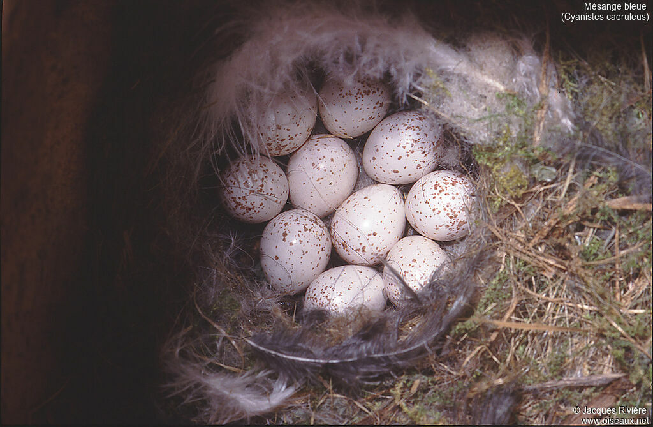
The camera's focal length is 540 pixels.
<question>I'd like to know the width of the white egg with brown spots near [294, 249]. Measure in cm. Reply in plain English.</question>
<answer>I'd put it at 1.2 cm.</answer>
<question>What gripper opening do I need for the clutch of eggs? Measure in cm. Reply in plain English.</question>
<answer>I'd put it at 4.0 cm.</answer>
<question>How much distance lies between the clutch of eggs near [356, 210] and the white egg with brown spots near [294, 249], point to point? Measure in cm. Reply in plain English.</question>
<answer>I get 1.3 cm.</answer>
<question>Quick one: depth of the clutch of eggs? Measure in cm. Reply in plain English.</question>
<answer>About 9.7 cm from the camera.</answer>
